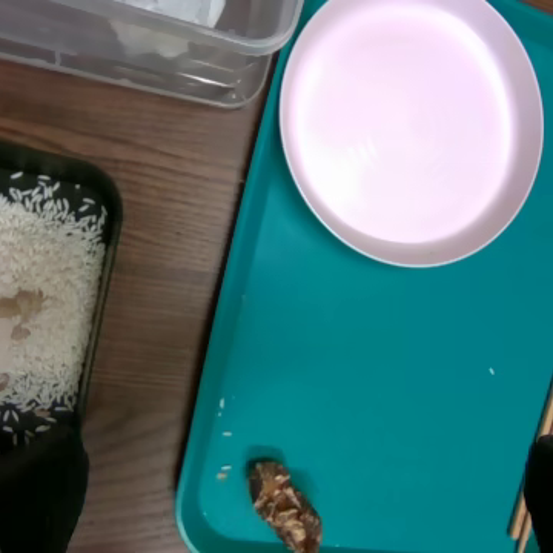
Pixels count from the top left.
Getting the TCP in line with the white bowl at (410, 105) takes 0.07 meters right and 0.03 meters up.
The estimated depth of the white bowl at (410, 105) from the camera is 0.33 meters.
